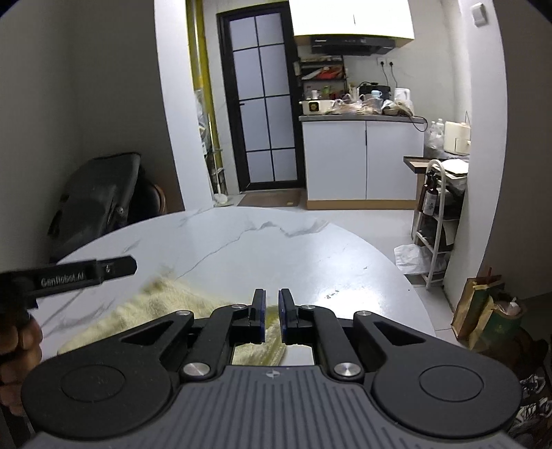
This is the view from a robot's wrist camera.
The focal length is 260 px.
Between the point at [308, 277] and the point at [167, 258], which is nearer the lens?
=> the point at [308, 277]
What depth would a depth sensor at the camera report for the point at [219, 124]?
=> 90.8in
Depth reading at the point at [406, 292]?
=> 9.1in
